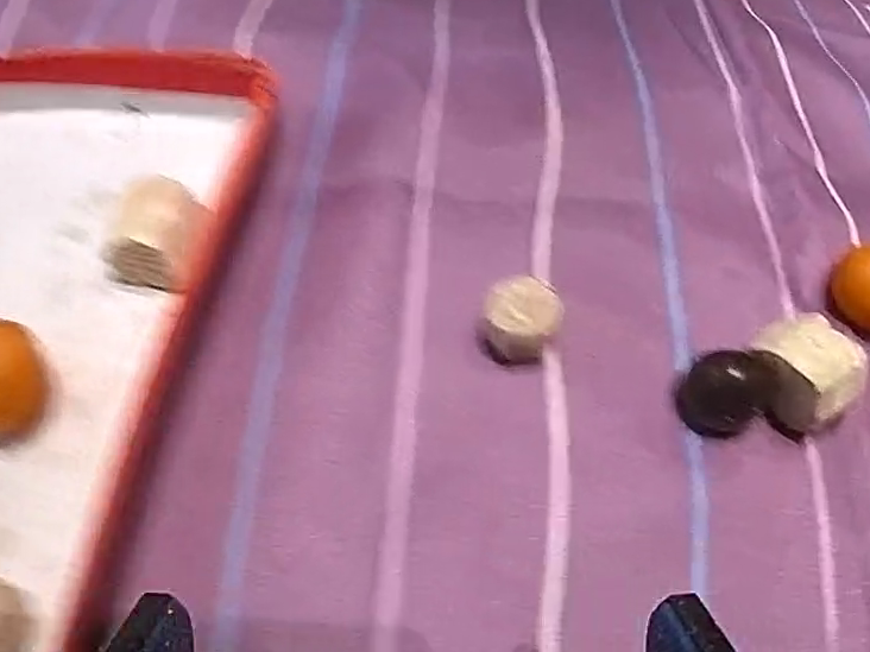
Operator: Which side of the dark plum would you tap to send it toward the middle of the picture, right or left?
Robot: right
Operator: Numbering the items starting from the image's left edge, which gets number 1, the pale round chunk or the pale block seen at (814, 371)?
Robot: the pale round chunk
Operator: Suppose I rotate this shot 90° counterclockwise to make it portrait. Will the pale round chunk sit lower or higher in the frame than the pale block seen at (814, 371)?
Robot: lower
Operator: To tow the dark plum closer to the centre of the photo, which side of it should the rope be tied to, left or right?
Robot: left
